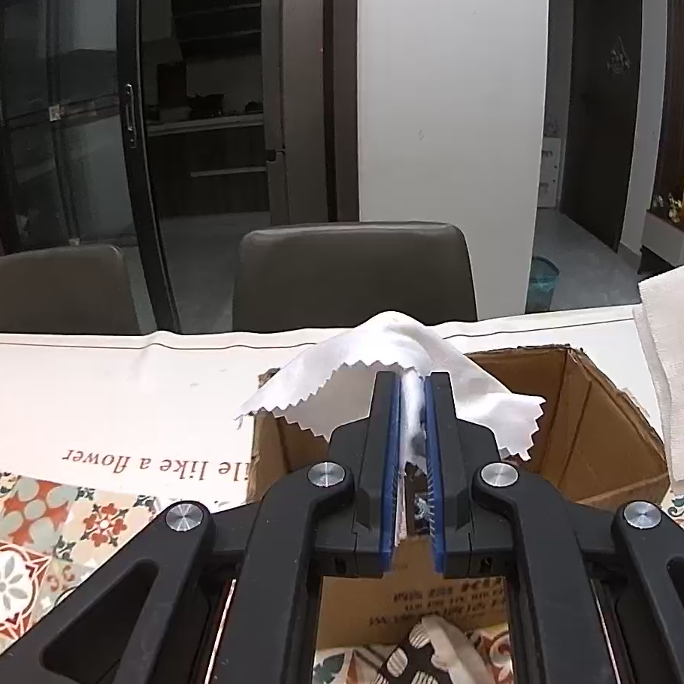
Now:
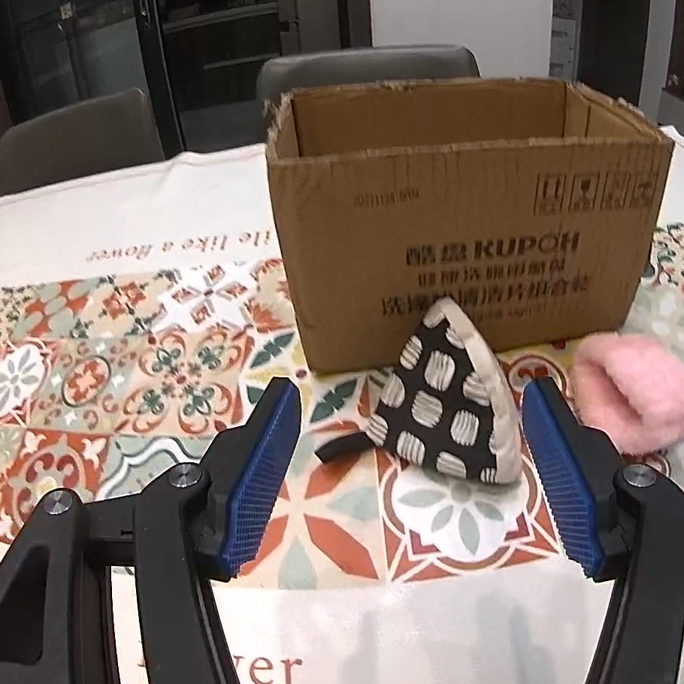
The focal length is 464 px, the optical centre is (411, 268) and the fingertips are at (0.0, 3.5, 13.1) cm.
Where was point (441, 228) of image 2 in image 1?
[429, 581]
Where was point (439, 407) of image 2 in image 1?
out of view
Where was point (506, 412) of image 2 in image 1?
out of view
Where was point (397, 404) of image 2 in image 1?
out of view
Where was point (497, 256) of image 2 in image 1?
[483, 588]
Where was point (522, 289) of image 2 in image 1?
[506, 599]
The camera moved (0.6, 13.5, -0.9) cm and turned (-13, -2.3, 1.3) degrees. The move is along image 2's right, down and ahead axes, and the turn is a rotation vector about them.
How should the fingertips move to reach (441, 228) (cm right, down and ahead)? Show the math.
Match in image 1: (429, 581)
Lens distortion: too large to triangulate
Depth ≈ 24.3 cm
Right of the camera = (x − centre x) × depth ÷ focal length = (441 − 411) × 24.3 ÷ 464 = 1.6 cm
Down from the camera = (y − centre y) × depth ÷ focal length = (228 − 268) × 24.3 ÷ 464 = -2.1 cm
From the fingertips = (right, down, depth) − fingertips = (1.6, -2.1, 24.3) − (0.0, 3.5, 13.1) = (1.6, -5.6, 11.2) cm
Between the fingers? no
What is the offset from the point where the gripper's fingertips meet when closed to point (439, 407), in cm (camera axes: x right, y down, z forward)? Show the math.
Match in image 1: out of view, so can't triangulate
Depth ≈ 23.9 cm
Right of the camera ≈ 1.5 cm
Down from the camera ≈ 7.4 cm
From the fingertips = (right, down, depth) − fingertips = (1.5, 7.4, 23.9) − (0.0, 3.5, 13.1) = (1.5, 3.9, 10.8) cm
Between the fingers? no
